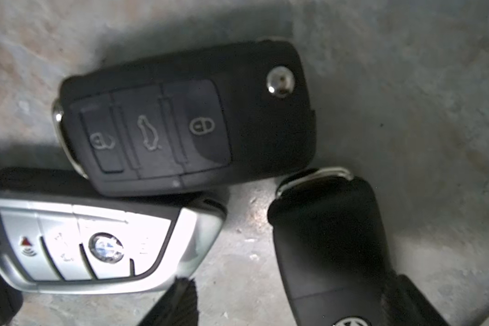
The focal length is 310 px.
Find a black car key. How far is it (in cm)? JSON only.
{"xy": [186, 121], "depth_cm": 7.6}
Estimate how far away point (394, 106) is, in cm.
9.4
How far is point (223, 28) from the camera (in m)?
0.088
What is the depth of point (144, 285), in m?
0.096
